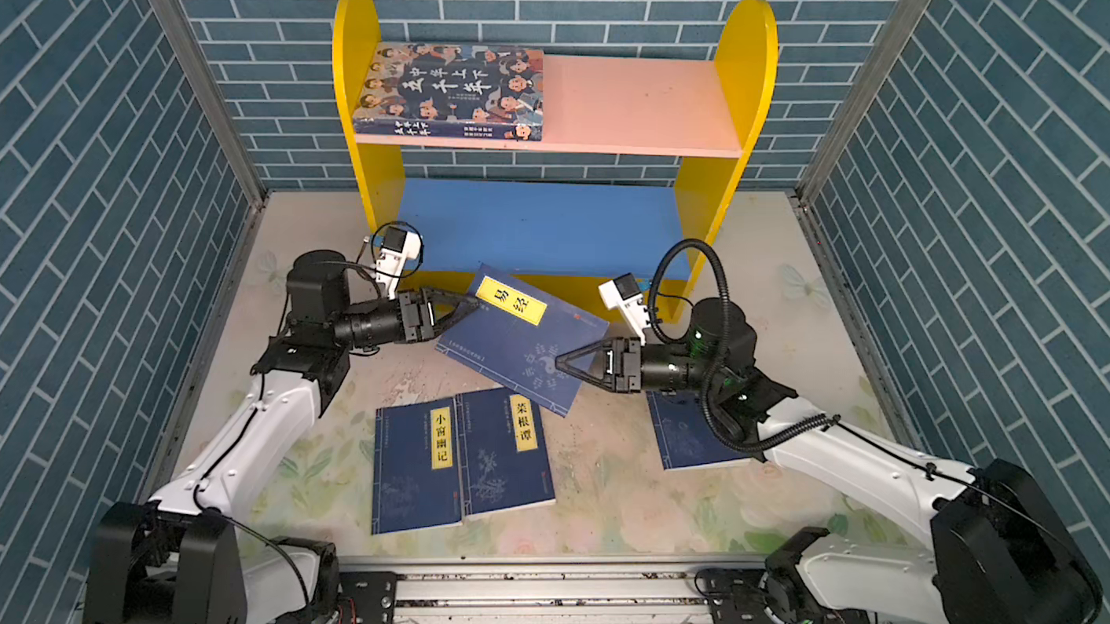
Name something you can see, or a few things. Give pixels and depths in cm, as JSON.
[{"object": "colourful illustrated thick book", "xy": [404, 91], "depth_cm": 75.7}, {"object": "blue book", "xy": [416, 476], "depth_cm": 85.2}]
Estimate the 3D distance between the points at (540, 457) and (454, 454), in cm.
12.8
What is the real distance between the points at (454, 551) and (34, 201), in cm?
69.3
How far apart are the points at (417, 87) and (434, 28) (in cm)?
29.0
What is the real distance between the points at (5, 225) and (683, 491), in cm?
92.9
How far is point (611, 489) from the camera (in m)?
0.853
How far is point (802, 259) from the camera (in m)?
1.154
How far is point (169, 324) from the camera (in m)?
0.973
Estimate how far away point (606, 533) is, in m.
0.812
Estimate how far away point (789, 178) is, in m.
1.274
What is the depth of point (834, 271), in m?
1.174
